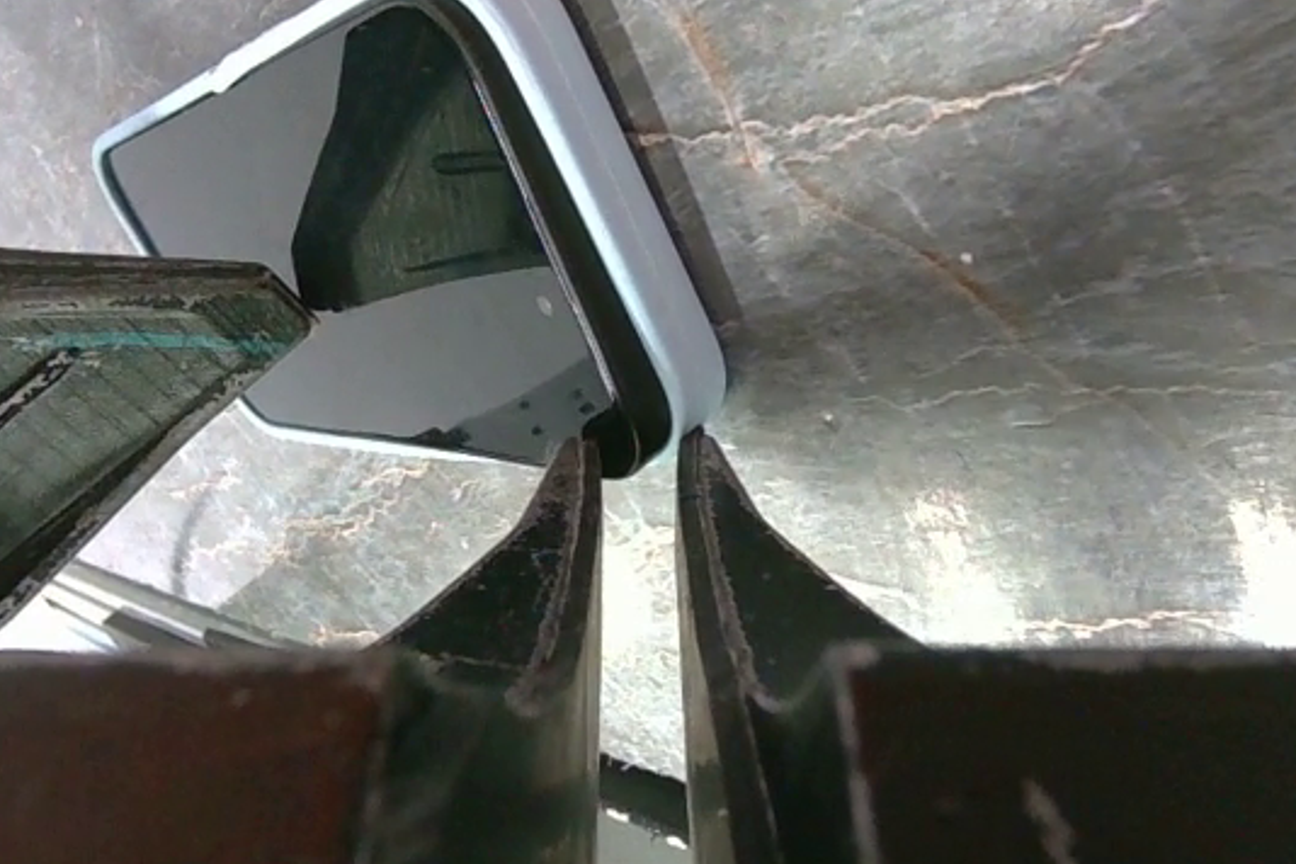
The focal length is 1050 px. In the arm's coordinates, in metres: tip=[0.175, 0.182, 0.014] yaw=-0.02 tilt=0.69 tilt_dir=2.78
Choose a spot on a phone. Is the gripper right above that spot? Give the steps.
Phone: at (387, 156)
Going straight down, the gripper lands at: (698, 407)
Gap right in the image ~ -0.051 m
Gap up in the image ~ 0.030 m
Image right, in the arm's axes = (cos(yaw), sin(yaw)) = (cos(-0.02), sin(-0.02)) = (1.000, -0.020)
Image up, in the arm's axes = (-sin(yaw), cos(yaw)) = (0.020, 1.000)
Move = gap right * image right + gap up * image up = -0.051 * (1.000, -0.020) + 0.030 * (0.020, 1.000) = (-0.050, 0.031) m
Target = tip + move = (0.175, 0.182) + (-0.050, 0.031) = (0.125, 0.213) m
Distance to move = sqrt((-0.050)**2 + 0.031**2) = 0.059 m
Lined up (within 0.02 m)? 0.059 >= 0.02, so no
